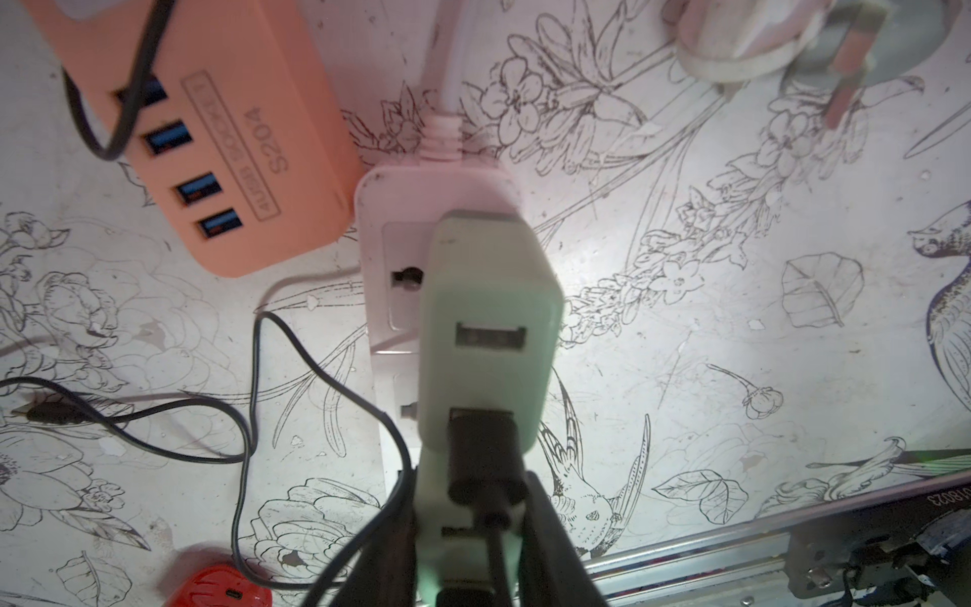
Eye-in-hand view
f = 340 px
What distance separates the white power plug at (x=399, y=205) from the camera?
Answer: 0.096 m.
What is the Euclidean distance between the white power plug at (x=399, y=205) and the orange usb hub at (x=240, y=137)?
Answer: 0.042 m.
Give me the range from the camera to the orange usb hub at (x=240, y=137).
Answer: 0.086 m.
